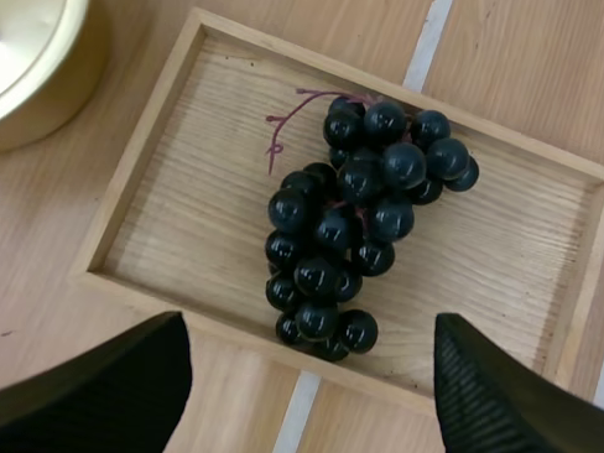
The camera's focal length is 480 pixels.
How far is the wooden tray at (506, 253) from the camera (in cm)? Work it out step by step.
Actual size ~ 26.0 cm
Edge pixels: (130, 142), (586, 319)
Size in pixels = sqrt((586 - 130)**2 + (319 - 142)**2) = 489 px
Depth = focal length * actual size / size in pixels = 480 * 26.0 / 489 = 25.5 cm
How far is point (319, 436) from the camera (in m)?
0.258
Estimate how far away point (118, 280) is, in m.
0.248
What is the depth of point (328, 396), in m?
0.261
